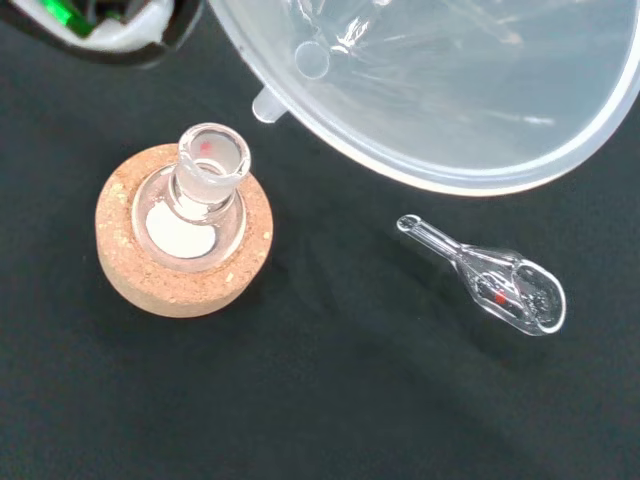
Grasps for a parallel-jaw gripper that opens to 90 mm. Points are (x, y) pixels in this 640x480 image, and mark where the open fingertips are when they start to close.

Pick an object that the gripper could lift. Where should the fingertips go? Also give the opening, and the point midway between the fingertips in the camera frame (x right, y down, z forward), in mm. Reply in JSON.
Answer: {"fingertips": [[464, 297], [494, 240]], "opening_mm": 43, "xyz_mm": [89, 15, 346]}

